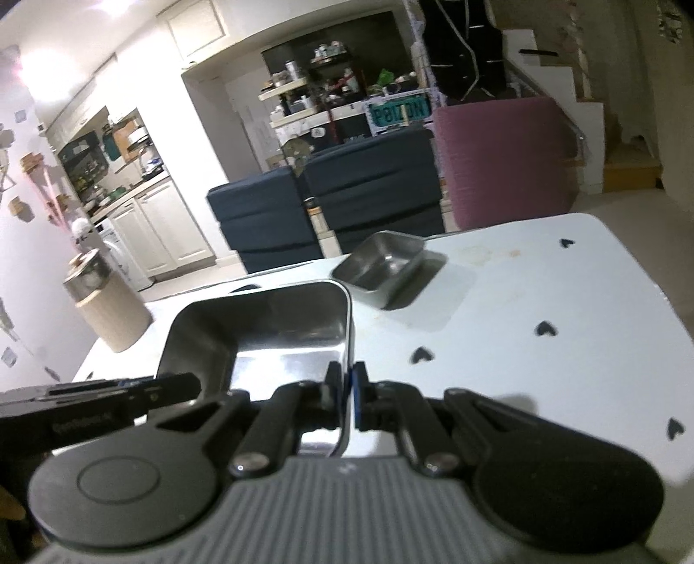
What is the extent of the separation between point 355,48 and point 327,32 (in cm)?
23.1

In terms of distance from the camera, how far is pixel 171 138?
1.832m

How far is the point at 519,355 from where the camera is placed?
0.327m

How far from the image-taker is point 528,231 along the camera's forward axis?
1.590 ft

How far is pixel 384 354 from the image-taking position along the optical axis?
39.7cm

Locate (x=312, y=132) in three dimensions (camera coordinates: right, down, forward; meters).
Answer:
(-0.227, -1.051, 1.884)

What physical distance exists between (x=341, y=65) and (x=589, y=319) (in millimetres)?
2048

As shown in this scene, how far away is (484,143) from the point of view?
1.499 metres

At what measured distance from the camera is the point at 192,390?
0.610ft

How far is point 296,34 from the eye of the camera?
1.662 meters

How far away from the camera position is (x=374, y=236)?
52.6cm

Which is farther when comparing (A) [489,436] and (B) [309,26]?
(B) [309,26]

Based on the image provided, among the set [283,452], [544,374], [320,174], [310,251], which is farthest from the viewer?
[310,251]

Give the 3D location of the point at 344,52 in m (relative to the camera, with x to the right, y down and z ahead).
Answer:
(-0.024, -1.470, 1.548)

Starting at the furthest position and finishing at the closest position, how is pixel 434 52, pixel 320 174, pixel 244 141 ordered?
pixel 244 141 > pixel 434 52 > pixel 320 174

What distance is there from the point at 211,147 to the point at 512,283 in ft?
6.937

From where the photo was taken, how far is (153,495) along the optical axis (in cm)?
4.0

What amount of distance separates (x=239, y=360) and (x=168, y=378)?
56 millimetres

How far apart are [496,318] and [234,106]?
8.285ft

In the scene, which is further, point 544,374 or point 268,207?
point 268,207

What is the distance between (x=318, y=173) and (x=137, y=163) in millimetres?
2613

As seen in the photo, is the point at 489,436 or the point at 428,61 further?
the point at 428,61

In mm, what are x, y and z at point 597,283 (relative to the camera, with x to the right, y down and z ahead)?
(349, -17, 354)
